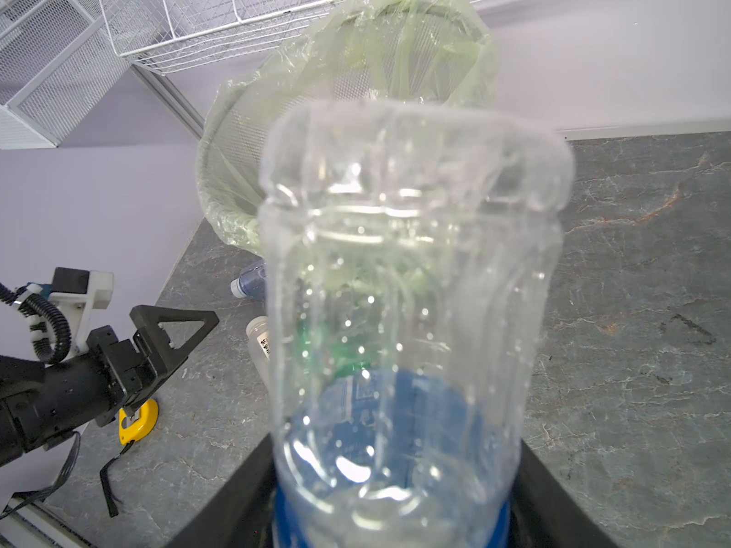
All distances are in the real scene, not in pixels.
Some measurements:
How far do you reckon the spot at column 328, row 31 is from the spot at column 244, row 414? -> 0.483 m
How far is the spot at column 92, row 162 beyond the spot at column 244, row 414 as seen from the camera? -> 0.130 m
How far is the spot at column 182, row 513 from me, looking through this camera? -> 0.455 m
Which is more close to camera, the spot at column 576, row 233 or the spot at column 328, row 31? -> The spot at column 328, row 31
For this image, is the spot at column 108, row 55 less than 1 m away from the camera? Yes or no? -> Yes
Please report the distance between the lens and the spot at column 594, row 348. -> 0.350 m
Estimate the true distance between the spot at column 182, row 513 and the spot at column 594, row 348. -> 0.580 m
